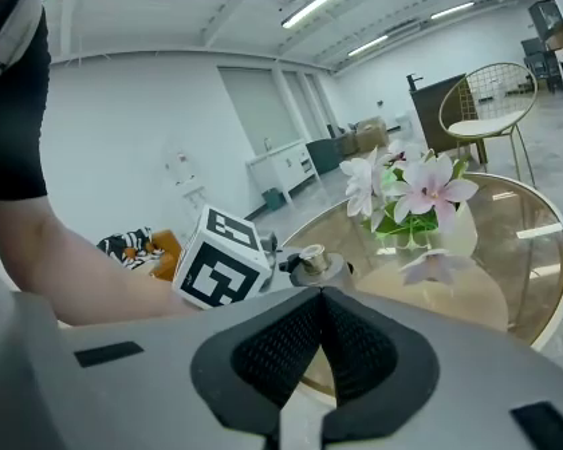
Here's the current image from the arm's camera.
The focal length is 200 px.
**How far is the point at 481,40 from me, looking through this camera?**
2.2 m

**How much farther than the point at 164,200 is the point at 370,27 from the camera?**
1.0 m

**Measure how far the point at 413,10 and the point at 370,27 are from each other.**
1.2 m

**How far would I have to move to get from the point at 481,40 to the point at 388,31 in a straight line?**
2.6 m

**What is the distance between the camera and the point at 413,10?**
2.4 m

